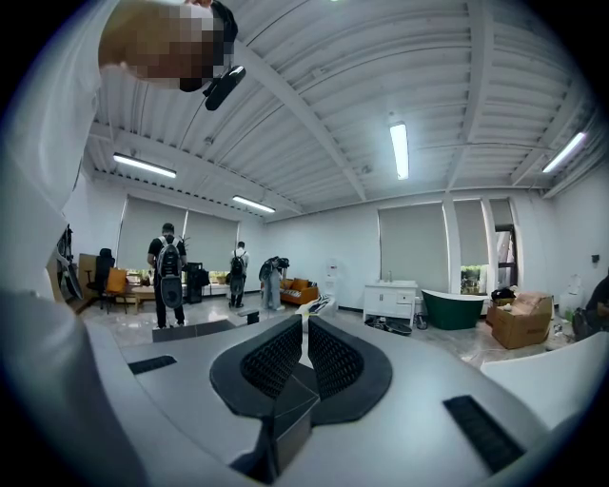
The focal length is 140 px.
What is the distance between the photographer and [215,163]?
206.3 cm

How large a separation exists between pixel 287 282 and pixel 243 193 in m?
2.639

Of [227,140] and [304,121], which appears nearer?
[304,121]

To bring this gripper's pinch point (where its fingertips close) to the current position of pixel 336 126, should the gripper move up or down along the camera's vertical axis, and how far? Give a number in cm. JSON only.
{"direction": "up", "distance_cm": 153.0}

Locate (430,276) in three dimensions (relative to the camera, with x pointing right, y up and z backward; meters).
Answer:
(2.589, -0.651, -2.428)

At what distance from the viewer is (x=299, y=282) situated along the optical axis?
12.434 ft

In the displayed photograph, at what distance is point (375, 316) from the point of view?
2.518 meters

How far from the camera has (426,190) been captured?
2363 millimetres

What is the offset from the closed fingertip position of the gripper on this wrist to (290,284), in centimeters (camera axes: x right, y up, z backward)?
(-44.0, -104.8, -378.3)

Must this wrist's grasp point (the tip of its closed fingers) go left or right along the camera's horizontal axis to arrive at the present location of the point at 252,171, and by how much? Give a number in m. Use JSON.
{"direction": "left", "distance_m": 1.010}

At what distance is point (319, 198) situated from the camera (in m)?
3.548

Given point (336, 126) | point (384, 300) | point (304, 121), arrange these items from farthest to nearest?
point (384, 300) → point (336, 126) → point (304, 121)

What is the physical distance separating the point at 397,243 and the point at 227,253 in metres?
4.708

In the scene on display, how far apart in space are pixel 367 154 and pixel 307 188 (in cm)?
150.2

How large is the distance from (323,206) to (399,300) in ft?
9.171

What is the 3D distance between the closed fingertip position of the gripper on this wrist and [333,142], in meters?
2.165

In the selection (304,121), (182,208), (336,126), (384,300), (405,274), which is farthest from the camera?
(182,208)

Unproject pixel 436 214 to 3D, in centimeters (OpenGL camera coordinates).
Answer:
(282.2, 67.3, -247.4)

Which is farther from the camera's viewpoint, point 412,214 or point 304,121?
point 412,214

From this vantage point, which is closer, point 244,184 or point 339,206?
point 244,184

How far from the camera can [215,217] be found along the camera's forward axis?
3882mm

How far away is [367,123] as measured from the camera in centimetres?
134.7

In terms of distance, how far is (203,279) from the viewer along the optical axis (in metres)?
3.259

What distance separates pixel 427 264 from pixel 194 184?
17.833 feet

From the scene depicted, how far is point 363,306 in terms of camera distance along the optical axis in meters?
3.063

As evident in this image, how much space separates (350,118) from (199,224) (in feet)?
14.062

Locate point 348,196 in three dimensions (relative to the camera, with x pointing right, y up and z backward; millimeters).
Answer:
(1023, 1195, -3338)
